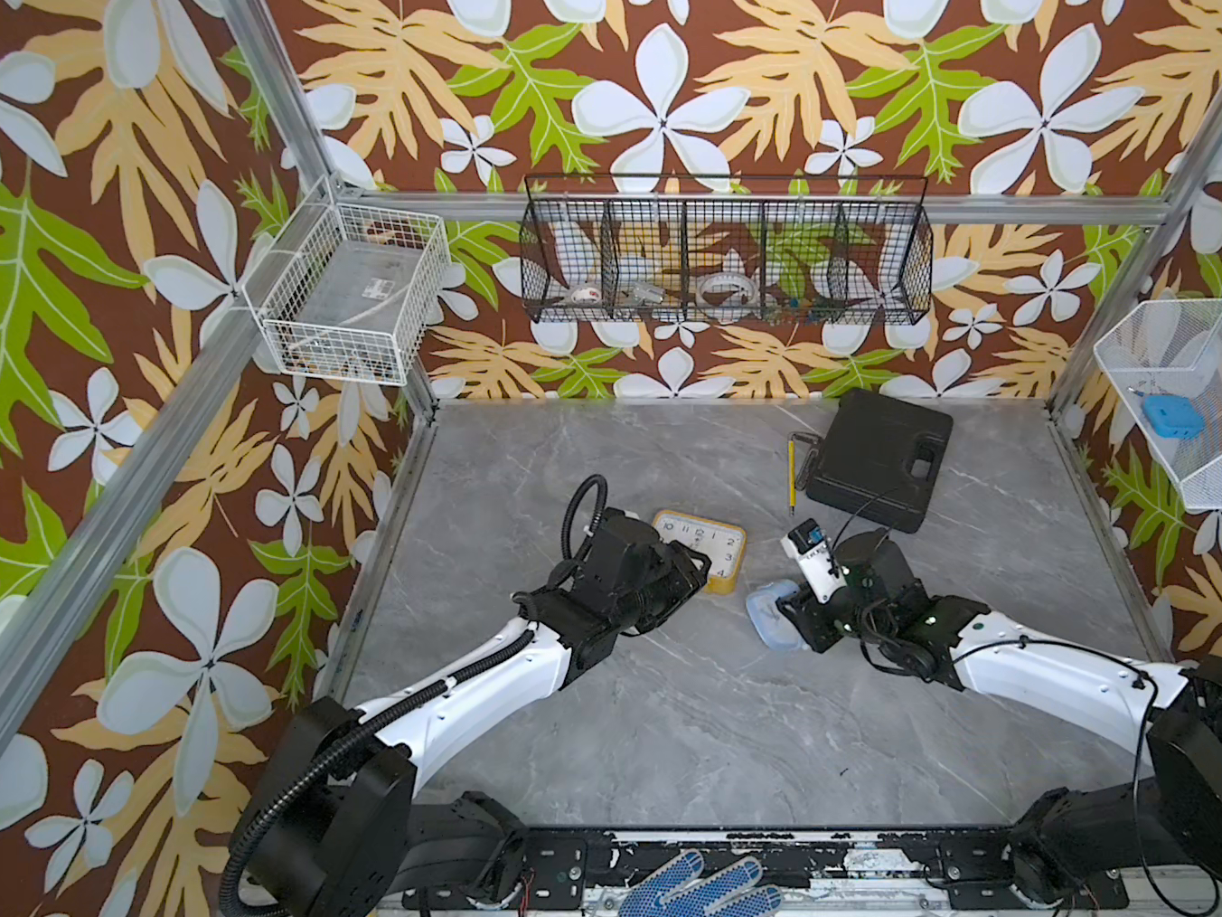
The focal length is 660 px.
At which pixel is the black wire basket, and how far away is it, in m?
(610, 248), 0.981 m
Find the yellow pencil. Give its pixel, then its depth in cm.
(793, 454), 115.0 cm
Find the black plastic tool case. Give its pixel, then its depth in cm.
(878, 458), 106.9 cm
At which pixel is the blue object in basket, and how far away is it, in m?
(1170, 415), 0.849 m
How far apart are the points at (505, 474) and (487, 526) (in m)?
0.108
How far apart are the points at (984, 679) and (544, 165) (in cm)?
83.8
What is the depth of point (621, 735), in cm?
85.8
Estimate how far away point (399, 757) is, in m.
0.437
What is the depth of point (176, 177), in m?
0.678
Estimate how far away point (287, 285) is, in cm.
80.7
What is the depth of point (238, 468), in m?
0.770
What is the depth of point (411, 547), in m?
1.044
